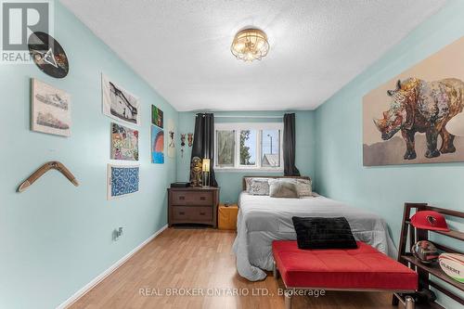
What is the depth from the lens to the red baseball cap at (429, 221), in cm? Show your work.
Opposite edges: (410, 222), (448, 225)
Real size across the line of sight ≈ 27.4 cm
Size in pixels = sqrt((448 - 410)^2 + (225 - 222)^2) = 38 px
Focal length ≈ 230 px
Distance from the camera = focal length * real size / size in pixels = 230 * 27.4 / 38 = 165.8 cm
